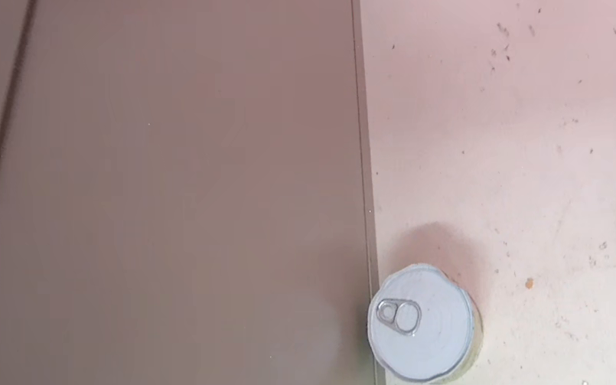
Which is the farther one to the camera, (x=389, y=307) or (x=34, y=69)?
(x=389, y=307)

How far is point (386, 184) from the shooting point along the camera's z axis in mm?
461

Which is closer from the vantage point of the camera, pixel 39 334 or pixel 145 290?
pixel 39 334

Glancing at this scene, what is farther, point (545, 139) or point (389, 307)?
point (545, 139)

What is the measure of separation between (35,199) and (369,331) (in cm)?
25.8

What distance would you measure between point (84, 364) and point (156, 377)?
0.097 feet

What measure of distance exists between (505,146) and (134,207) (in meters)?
0.333

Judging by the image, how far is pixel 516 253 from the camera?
0.393 meters

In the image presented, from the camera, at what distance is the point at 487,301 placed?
392mm

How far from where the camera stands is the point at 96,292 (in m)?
0.164

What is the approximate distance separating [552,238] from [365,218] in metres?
0.155

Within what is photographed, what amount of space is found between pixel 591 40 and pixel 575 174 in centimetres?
12.4

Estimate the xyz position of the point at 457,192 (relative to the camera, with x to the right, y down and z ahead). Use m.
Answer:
(0.131, 0.000, 0.430)

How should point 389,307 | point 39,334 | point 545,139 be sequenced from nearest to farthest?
1. point 39,334
2. point 389,307
3. point 545,139

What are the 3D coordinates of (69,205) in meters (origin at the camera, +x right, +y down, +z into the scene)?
(-0.063, 0.003, 0.160)

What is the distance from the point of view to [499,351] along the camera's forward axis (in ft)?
1.240

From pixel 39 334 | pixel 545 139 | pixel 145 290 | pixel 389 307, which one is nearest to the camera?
pixel 39 334

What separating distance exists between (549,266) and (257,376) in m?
0.253

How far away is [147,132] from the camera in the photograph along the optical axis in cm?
19.5

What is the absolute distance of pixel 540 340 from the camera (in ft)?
1.203

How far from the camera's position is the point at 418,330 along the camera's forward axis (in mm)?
351

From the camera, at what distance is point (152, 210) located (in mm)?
192

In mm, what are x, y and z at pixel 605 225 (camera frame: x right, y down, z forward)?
(234, 25, 369)
